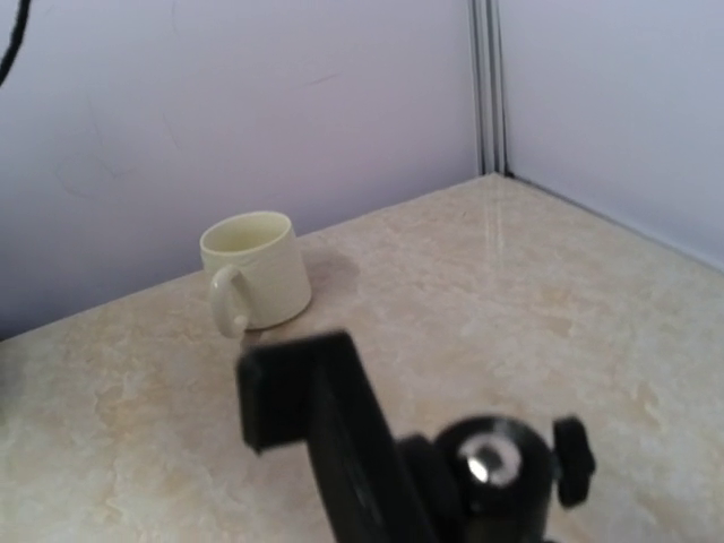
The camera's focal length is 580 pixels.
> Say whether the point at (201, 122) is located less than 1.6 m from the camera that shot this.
yes
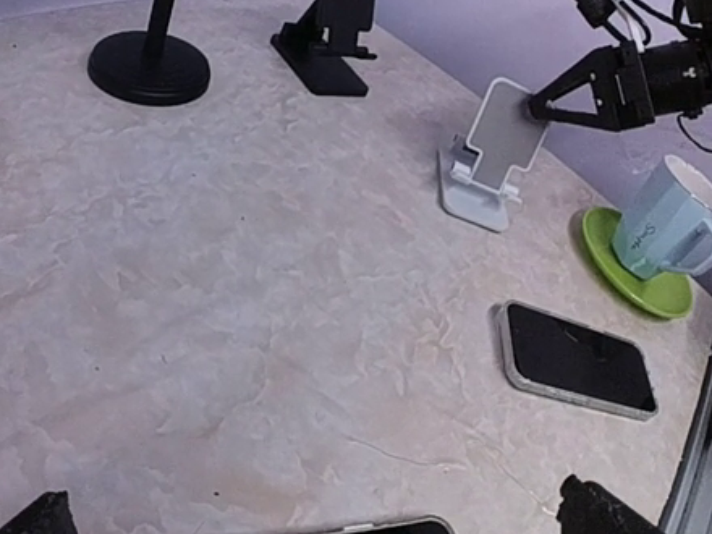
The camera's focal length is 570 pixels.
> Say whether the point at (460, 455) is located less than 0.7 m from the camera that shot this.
yes
